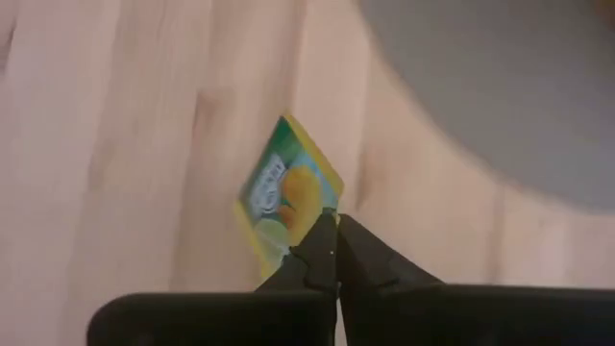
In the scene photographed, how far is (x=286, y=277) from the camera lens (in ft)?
0.206

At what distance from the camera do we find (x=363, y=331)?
70 mm

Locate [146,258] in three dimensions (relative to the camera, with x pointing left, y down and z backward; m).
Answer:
(0.079, 0.042, -0.156)

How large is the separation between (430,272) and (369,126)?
90mm

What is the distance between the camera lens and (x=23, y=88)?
0.154m

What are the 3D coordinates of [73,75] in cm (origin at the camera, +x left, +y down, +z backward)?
(11.8, -5.1, -15.8)

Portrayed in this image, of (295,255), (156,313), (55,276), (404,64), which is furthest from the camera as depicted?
(404,64)

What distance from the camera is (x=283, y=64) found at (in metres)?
0.174

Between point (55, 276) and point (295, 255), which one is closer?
point (295, 255)

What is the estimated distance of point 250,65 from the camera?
0.171 metres

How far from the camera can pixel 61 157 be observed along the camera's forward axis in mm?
154

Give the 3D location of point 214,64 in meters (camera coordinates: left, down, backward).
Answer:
(0.049, -0.060, -0.169)

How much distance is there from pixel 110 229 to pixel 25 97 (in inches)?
3.08

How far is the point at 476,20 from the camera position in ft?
0.632

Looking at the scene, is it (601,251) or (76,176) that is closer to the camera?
(76,176)

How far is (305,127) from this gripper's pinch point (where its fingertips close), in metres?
0.078

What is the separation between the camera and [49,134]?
0.154 metres

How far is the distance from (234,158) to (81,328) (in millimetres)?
110

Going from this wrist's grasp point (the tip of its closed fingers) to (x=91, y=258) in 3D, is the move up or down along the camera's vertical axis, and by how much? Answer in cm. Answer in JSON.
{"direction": "down", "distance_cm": 2.2}

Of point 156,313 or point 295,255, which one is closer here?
point 156,313

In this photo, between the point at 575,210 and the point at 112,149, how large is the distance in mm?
270

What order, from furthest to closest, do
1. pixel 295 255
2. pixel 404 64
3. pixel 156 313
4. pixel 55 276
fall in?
pixel 404 64 → pixel 55 276 → pixel 295 255 → pixel 156 313

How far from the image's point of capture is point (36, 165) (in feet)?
0.499

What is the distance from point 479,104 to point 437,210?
0.071 m

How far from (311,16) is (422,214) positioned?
130 mm

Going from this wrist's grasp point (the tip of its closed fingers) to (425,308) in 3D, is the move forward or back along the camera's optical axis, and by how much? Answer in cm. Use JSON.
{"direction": "back", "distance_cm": 6.6}

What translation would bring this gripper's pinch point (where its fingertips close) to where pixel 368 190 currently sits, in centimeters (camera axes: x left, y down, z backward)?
(-2.5, -1.0, -6.6)
